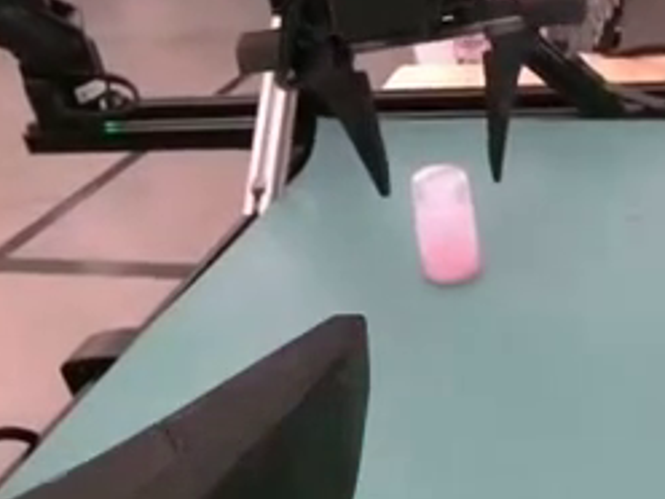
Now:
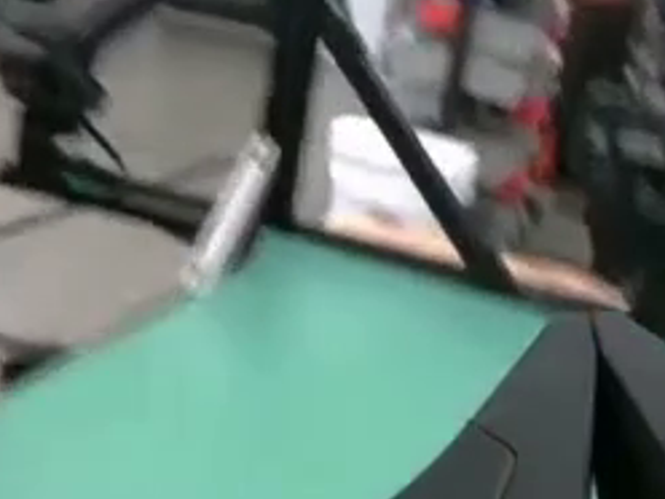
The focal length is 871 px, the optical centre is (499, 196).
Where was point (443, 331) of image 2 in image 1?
[545, 177]
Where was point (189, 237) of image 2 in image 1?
[243, 147]
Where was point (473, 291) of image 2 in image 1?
[564, 121]
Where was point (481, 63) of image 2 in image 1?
out of view
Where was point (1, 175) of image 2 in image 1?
[29, 143]
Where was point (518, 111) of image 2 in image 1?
out of view
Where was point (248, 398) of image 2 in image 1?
hidden
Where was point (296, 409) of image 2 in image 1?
[391, 330]
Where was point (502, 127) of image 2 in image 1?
out of view
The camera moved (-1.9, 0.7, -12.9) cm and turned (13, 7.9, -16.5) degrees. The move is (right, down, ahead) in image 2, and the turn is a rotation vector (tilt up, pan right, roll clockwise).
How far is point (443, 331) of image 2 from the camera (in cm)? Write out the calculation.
In image 1: (545, 177)
Lens distortion: small
Without the rotation = (545, 177) rotated by (-13, -7.9, 16.5) degrees = (400, 372)
Disparity in x = 400 - 443 = -43 px
Pixels from centre = 400 - 499 = -99 px
Depth = (focal length * move right - pixels from centre * move ahead) / disparity = (871 * (-1.9) - (-99) * (-12.9)) / (-43) = (-1654.9 - 1277.1) / (-43) = -2932 / (-43) = 68.2 cm
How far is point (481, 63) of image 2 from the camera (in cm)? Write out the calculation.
In image 1: out of view, so can't triangulate
Estimated depth ≈ 280.8 cm
